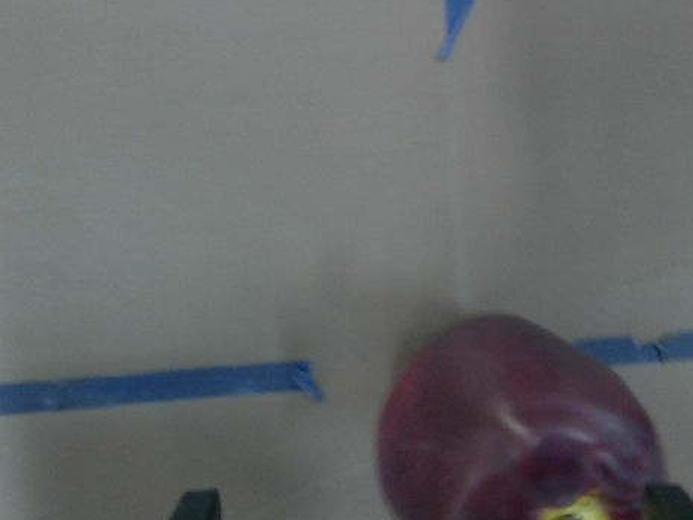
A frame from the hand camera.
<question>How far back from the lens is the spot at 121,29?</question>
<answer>21.4cm from the camera.</answer>
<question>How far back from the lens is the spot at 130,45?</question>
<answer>21.5cm from the camera.</answer>
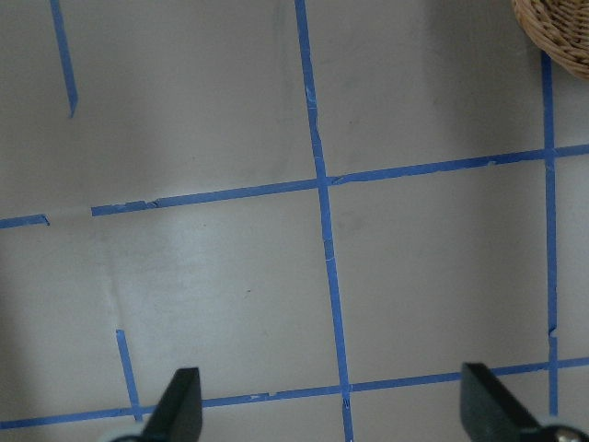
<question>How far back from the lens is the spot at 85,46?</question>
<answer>42.8cm from the camera.</answer>
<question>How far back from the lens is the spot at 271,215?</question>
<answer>45.5cm from the camera.</answer>
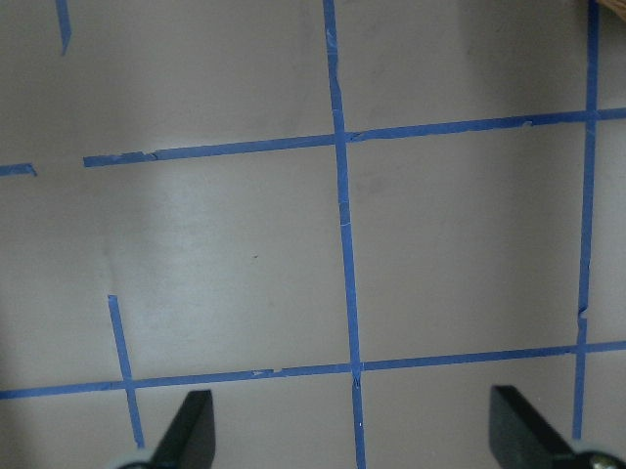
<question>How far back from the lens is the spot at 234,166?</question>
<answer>43.8cm from the camera.</answer>
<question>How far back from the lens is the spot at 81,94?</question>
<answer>42.6cm from the camera.</answer>
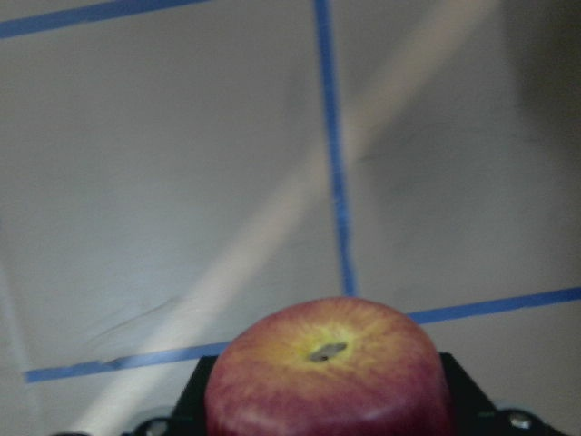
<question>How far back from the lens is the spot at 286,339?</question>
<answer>13.0cm from the camera.</answer>
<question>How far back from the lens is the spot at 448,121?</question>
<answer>27.7cm from the camera.</answer>
